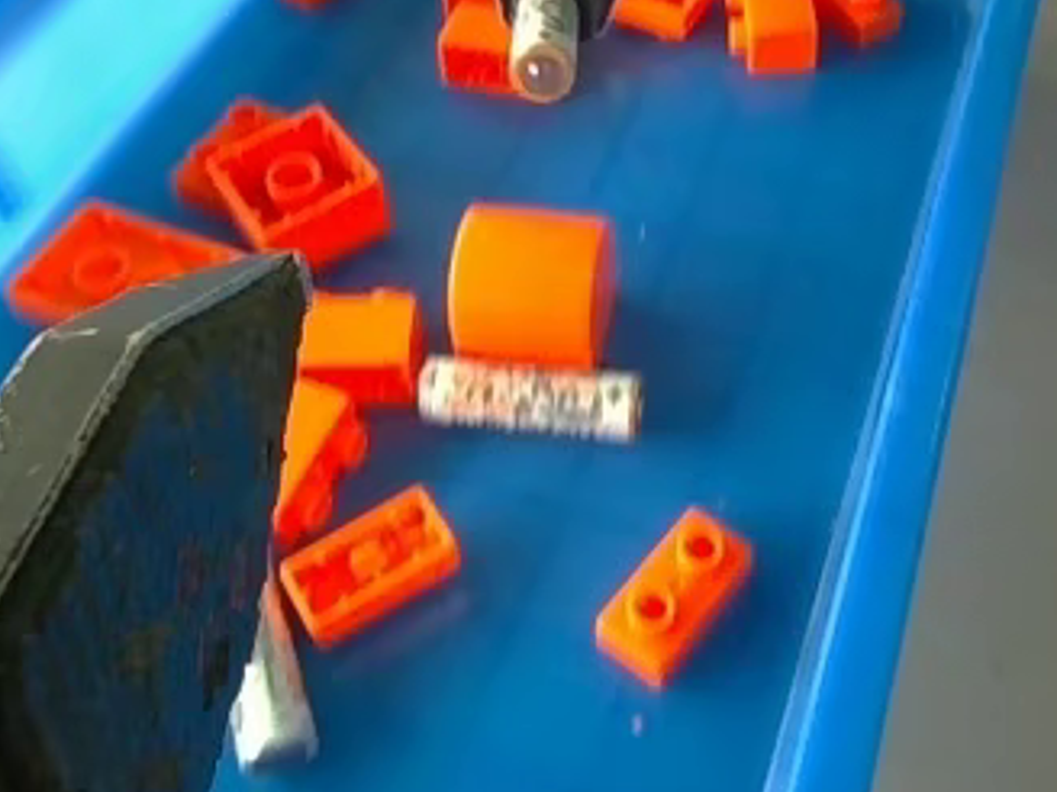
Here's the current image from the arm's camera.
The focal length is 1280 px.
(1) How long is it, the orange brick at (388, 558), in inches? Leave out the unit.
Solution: 1.2
